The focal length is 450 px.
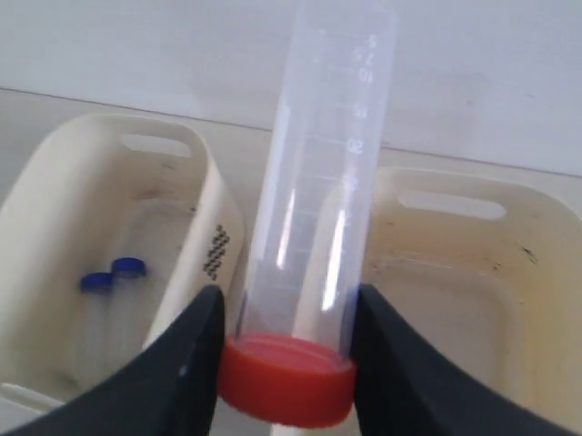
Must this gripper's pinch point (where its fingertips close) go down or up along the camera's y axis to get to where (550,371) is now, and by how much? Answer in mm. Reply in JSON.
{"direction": "down", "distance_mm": 114}

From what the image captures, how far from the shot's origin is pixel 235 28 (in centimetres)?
42.5

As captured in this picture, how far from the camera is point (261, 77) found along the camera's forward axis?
0.48 metres

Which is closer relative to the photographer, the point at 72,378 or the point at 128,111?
the point at 72,378

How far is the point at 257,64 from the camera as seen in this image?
0.46m

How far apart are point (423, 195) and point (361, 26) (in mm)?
259

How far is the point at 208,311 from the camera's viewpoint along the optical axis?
9.9cm

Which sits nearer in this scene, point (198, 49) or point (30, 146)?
point (198, 49)

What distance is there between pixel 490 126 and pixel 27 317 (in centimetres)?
46.6

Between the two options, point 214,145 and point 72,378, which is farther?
point 214,145

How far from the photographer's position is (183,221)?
1.755 feet

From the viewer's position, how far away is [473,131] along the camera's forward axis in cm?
45.4

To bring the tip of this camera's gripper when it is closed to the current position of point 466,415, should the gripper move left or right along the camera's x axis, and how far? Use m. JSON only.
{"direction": "right", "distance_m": 0.026}

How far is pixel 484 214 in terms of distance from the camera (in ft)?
1.19

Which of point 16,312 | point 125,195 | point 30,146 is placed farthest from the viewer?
point 30,146

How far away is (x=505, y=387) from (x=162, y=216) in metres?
0.40

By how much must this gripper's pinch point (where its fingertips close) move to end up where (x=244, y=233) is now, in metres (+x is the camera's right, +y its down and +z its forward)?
(-0.046, 0.005, 0.336)

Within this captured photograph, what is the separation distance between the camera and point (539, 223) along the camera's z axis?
0.34 meters

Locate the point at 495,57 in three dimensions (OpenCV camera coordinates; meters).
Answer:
(0.166, -0.113, 0.365)

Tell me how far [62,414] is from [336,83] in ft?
0.36

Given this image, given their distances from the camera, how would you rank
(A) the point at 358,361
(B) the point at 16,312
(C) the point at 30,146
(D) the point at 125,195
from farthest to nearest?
(C) the point at 30,146 → (D) the point at 125,195 → (B) the point at 16,312 → (A) the point at 358,361

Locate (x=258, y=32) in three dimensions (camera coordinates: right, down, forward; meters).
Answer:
(-0.029, -0.155, 0.420)

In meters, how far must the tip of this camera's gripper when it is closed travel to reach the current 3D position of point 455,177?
0.24

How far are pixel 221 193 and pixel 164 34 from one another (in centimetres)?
20.6

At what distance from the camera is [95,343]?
478mm

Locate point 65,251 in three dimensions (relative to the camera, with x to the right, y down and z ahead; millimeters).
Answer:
(-218, 52, 441)

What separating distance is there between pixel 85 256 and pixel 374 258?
29.7cm
